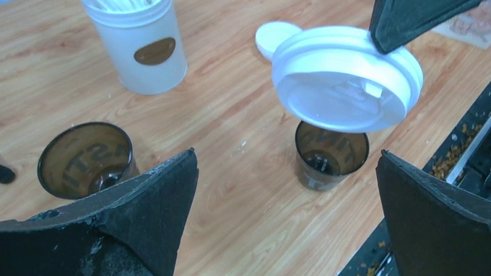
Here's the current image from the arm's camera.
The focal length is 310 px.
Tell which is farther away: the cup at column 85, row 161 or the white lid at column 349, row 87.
the cup
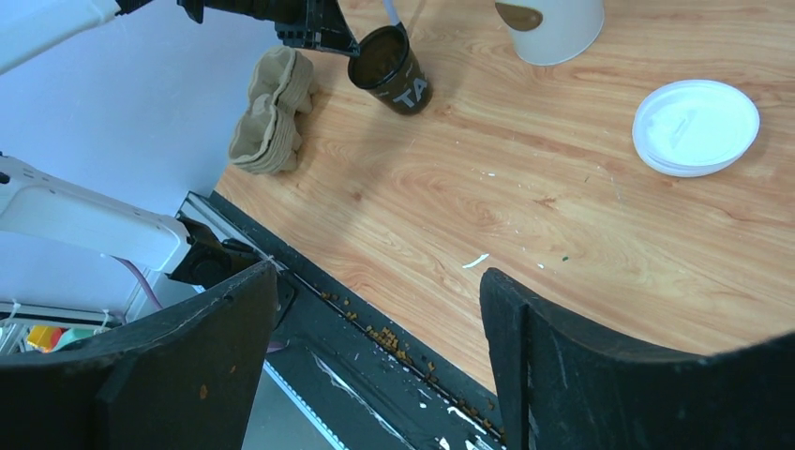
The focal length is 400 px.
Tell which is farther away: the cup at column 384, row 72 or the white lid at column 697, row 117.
the cup
